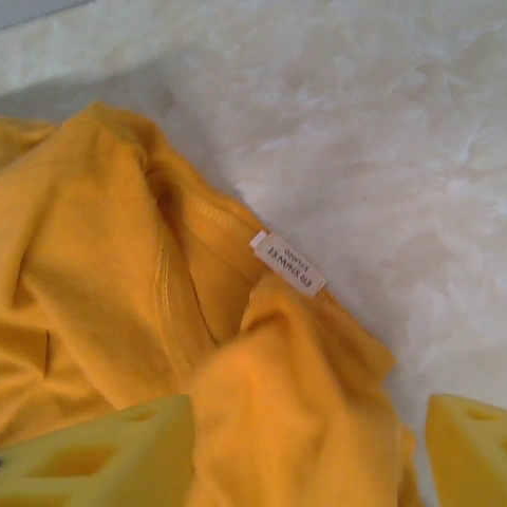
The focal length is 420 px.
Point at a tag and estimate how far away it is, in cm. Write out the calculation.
Location: (287, 263)
Endpoints: (256, 236), (321, 290)
Size in pixels = sqrt((321 - 256)**2 + (290 - 236)**2) = 85 px
Physical size ~ 4.6 cm
Depth = focal length * physical size / size in pixels = 420 * 4.6 / 85 = 22.7 cm
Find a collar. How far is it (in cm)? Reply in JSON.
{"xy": [196, 227], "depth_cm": 22.6}
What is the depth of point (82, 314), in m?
0.196
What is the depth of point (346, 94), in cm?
24.0
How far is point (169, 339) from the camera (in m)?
0.206
